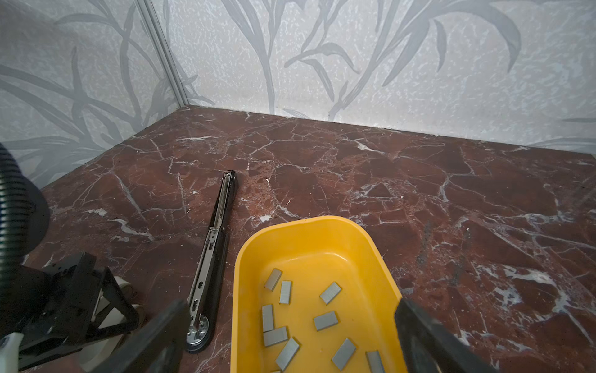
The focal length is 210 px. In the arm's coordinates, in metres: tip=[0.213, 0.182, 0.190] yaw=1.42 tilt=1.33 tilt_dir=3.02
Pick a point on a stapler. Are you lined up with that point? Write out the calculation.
Stapler: at (211, 258)
Spot straight below the gripper: below the image
Offset right in the image ≈ -0.124 m
Offset up in the image ≈ 0.125 m
Image right, in the arm's axes = (cos(yaw), sin(yaw)) = (cos(1.42), sin(1.42)) = (0.150, 0.989)
Image up, in the arm's axes = (-sin(yaw), cos(yaw)) = (-0.989, 0.150)
Move = offset right * image right + offset up * image up = -0.124 * (0.150, 0.989) + 0.125 * (-0.989, 0.150) = (-0.142, -0.104) m
Goal = tip + move = (0.213, 0.182) + (-0.142, -0.104) = (0.071, 0.078) m
Length of the move = sqrt((-0.142)^2 + (-0.104)^2) = 0.176 m
Lined up (within 0.02 m)? 0.176 >= 0.02, so no
